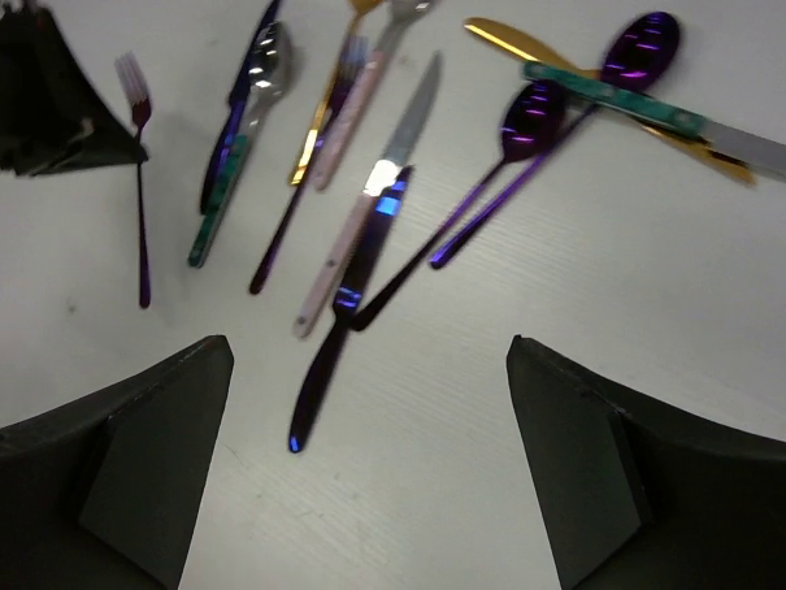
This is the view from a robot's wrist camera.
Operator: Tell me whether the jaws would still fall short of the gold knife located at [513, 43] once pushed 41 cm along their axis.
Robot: no
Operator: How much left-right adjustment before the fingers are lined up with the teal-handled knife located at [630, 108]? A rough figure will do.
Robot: With respect to the gripper tips, the lateral displacement of the teal-handled knife located at [630, 108] is 16 cm to the right.
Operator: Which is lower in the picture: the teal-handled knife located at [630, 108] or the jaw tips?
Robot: In the picture, the jaw tips appear lower than the teal-handled knife located at [630, 108].
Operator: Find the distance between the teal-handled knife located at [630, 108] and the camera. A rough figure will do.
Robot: The teal-handled knife located at [630, 108] has a depth from the camera of 31 cm.
